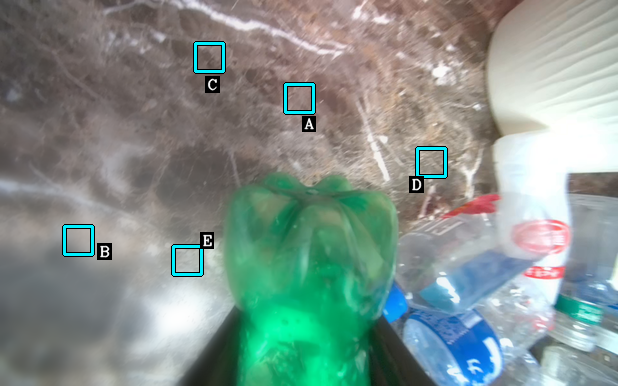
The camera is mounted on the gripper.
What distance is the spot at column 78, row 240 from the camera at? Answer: 15.8 cm
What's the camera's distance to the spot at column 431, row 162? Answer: 24.5 cm
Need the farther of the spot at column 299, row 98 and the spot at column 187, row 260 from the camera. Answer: The spot at column 299, row 98
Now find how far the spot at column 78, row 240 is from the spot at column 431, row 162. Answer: 32.7 cm
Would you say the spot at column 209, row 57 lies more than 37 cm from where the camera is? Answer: No
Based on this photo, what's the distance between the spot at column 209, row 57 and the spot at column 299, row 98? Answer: 8.5 cm
